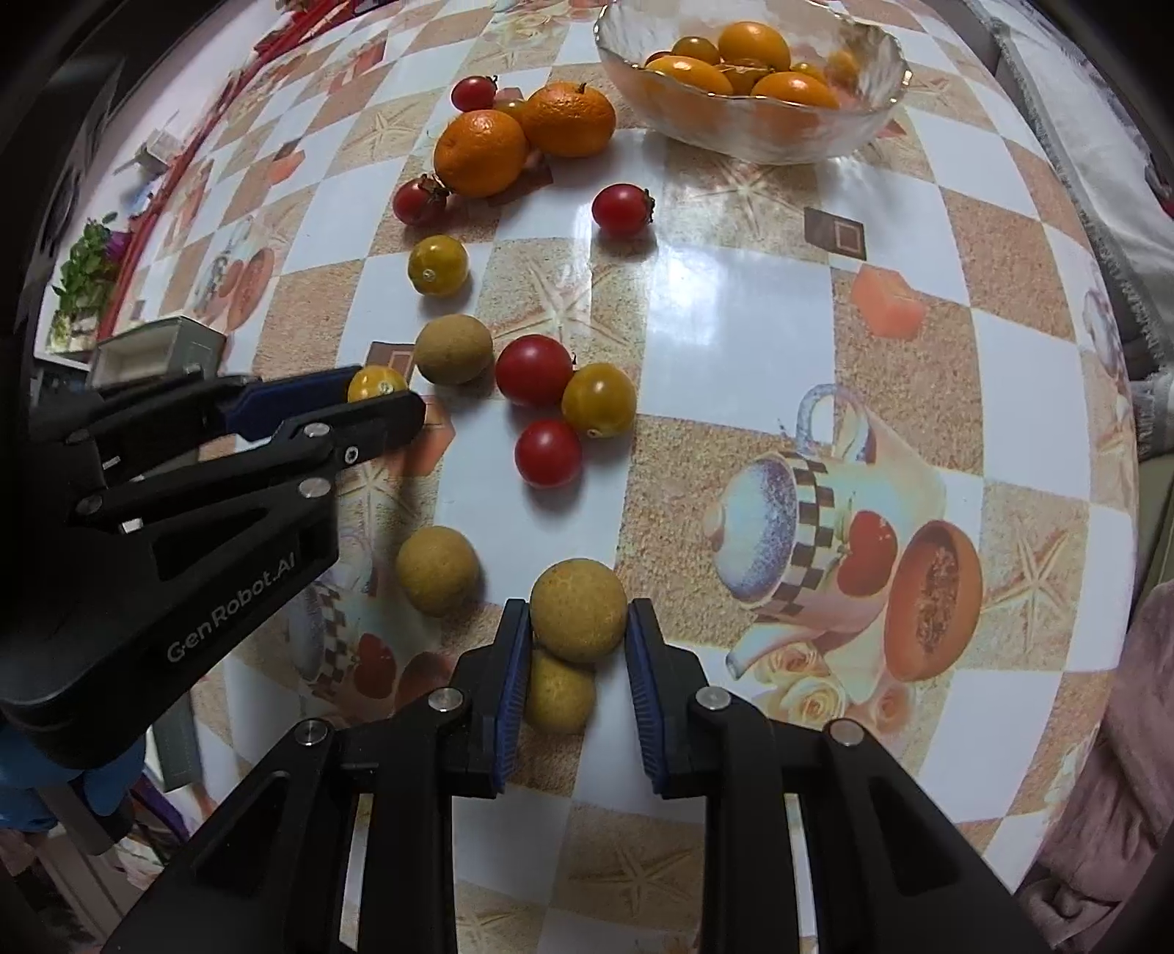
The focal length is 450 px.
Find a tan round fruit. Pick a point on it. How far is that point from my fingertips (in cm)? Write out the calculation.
Where the fingertips would meet: pixel (579, 626), depth ≈ 12.9 cm
Tan round fruit: pixel (577, 601), depth ≈ 10.9 cm
Ahead = object depth - fingertip depth = 10.9 - 12.9 = -2.0 cm
Right of the fingertips ≈ -0.1 cm
Down from the fingertips ≈ -1.2 cm
Straight-line distance = sqrt(ahead^2 + right^2 + down^2) = sqrt((-2.0)^2 + (-0.1)^2 + (-1.2)^2) = 2.3 cm
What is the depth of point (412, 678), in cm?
15.0
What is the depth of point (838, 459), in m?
0.123
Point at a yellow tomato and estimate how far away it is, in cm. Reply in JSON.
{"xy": [376, 379], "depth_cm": 13.7}
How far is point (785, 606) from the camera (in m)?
0.124
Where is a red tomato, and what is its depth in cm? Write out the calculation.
Pixel: (536, 369)
Opposite edges: (500, 355), (566, 386)
Size in pixels = sqrt((566 - 500)^2 + (386 - 355)^2) = 73 px
Actual size ≈ 2.2 cm
Depth = focal length * actual size / size in pixels = 450 * 2.2 / 73 = 13.6 cm
